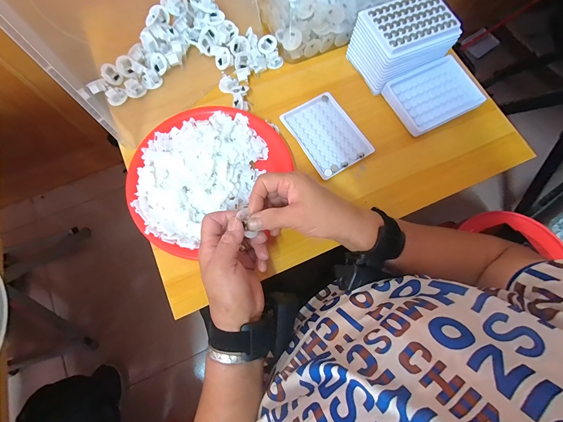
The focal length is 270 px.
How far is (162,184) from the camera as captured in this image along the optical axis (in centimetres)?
36.4

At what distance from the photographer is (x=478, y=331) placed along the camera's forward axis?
0.639ft

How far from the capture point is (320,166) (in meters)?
0.412

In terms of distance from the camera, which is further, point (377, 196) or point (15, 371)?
point (15, 371)

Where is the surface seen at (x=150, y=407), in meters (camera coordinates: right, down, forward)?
(-0.343, 0.513, 0.696)

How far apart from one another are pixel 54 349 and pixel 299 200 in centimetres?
94.8

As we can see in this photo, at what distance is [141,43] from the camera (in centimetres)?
43.8

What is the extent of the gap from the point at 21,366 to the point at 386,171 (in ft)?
3.545

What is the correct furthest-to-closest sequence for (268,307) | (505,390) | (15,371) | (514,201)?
(514,201)
(15,371)
(268,307)
(505,390)

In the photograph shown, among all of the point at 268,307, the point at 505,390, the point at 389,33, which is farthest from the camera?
the point at 389,33

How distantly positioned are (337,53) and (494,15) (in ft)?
3.342

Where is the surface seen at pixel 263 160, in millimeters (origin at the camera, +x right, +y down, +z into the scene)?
(-28, -76, 408)

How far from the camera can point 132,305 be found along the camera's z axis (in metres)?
0.846

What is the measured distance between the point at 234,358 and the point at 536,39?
1.463 meters

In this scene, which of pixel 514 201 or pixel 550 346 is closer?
pixel 550 346

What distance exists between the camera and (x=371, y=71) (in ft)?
1.420

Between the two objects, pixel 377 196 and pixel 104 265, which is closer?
pixel 377 196

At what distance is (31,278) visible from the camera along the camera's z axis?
2.730ft

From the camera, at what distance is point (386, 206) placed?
1.332 feet

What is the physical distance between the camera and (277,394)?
0.860 ft

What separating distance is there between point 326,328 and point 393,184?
248 millimetres

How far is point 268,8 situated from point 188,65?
16.8cm

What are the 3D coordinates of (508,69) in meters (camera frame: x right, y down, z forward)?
(0.906, -0.569, 1.098)
